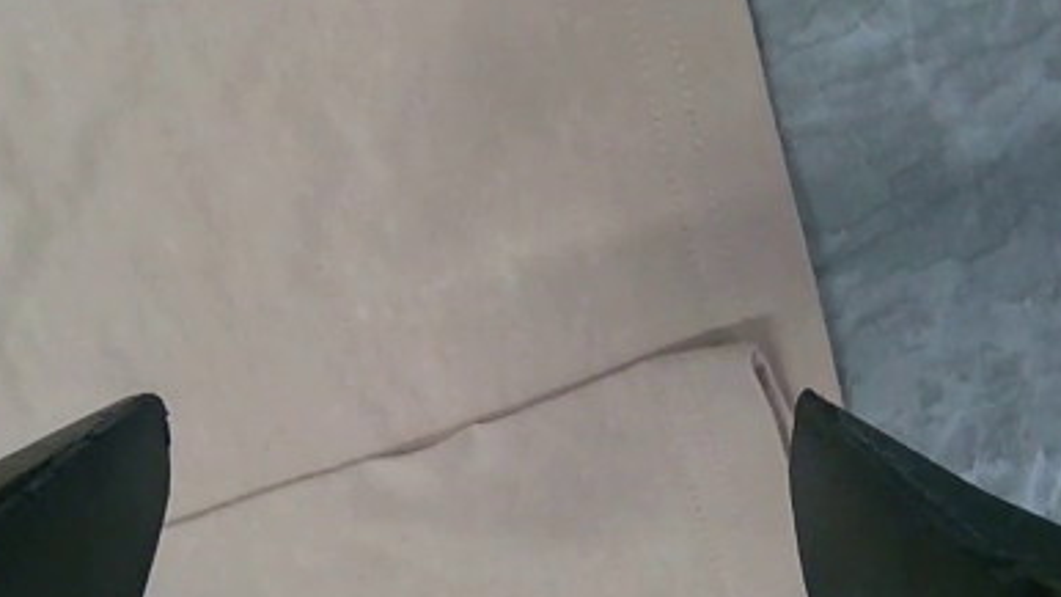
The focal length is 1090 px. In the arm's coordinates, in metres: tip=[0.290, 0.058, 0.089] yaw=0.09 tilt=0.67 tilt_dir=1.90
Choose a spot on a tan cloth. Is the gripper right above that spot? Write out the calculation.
Tan cloth: pixel (229, 23)
Going straight down, the gripper lands at: (560, 293)
Gap right in the picture ~ -0.068 m
Gap up in the picture ~ 0.055 m
Picture right, in the arm's axes = (cos(yaw), sin(yaw)) = (cos(0.09), sin(0.09)) = (0.996, 0.090)
Picture up, in the arm's axes = (-sin(yaw), cos(yaw)) = (-0.090, 0.996)
Move = gap right * picture right + gap up * picture up = -0.068 * (0.996, 0.090) + 0.055 * (-0.090, 0.996) = (-0.073, 0.049) m
New position = tip + move = (0.290, 0.058) + (-0.073, 0.049) = (0.217, 0.107) m
Length of the move = sqrt((-0.073)**2 + 0.049**2) = 0.088 m
Lined up (within 0.02 m)? 0.088 >= 0.02, so no
